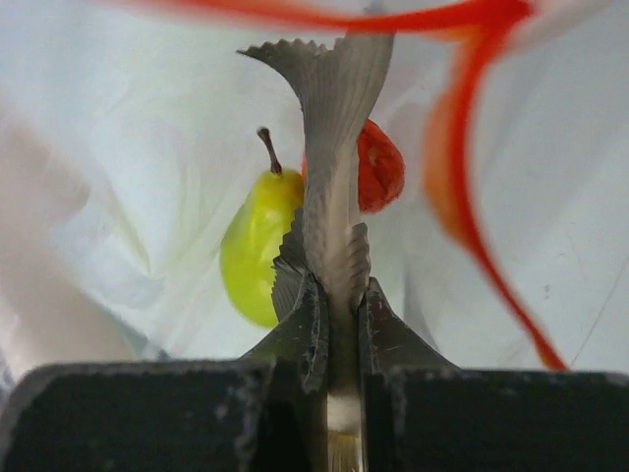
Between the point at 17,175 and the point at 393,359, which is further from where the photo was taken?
the point at 17,175

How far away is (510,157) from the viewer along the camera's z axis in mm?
240

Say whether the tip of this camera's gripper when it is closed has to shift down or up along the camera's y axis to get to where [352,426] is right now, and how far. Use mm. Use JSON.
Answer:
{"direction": "down", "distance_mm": 31}

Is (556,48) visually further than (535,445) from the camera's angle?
Yes

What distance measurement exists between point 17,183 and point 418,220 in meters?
0.390

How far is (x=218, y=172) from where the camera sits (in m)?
0.328

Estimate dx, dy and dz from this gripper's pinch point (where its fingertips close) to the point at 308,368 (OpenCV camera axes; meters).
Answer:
(-0.013, 0.005, -0.076)

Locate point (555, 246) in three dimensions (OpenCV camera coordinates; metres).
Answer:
(0.139, 0.006, 0.231)

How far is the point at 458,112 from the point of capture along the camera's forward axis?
9.90 inches

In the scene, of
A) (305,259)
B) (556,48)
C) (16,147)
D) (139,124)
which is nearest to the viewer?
(305,259)

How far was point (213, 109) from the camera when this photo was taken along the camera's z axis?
1.075 ft

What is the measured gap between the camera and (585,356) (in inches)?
8.92

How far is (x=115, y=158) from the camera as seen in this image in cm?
37.3

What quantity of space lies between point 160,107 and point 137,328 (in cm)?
18.6

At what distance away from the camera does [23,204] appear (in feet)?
1.401

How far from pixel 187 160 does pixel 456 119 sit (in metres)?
0.206

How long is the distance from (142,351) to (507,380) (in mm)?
385

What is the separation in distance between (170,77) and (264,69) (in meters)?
0.087

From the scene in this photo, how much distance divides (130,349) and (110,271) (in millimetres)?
69

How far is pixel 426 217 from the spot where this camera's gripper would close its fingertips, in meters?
0.131

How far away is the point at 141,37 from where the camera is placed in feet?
1.168

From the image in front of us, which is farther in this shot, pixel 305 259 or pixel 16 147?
pixel 16 147

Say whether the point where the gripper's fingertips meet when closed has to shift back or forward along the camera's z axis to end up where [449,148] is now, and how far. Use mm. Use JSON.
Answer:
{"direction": "forward", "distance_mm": 106}

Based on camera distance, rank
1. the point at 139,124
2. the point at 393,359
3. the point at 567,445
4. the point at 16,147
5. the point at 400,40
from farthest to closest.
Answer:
the point at 16,147
the point at 139,124
the point at 400,40
the point at 393,359
the point at 567,445

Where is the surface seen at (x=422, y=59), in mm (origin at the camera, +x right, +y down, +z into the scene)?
(68, -110, 259)

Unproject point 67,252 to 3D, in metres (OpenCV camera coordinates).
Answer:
(-0.226, 0.015, 0.405)

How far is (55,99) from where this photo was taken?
401 millimetres
